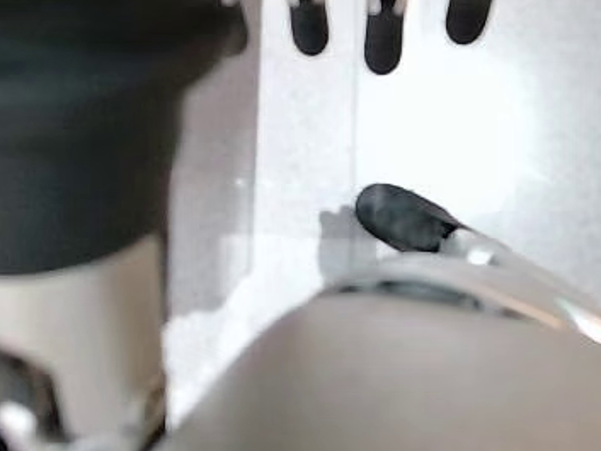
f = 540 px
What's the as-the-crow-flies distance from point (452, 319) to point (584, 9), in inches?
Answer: 21.3 in.
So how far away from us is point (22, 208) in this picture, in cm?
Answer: 7.1 cm.
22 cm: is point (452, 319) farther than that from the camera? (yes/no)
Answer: No.
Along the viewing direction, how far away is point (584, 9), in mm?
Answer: 566 mm.
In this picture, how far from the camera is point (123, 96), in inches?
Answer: 2.6 in.
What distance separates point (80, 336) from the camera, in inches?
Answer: 3.4 in.
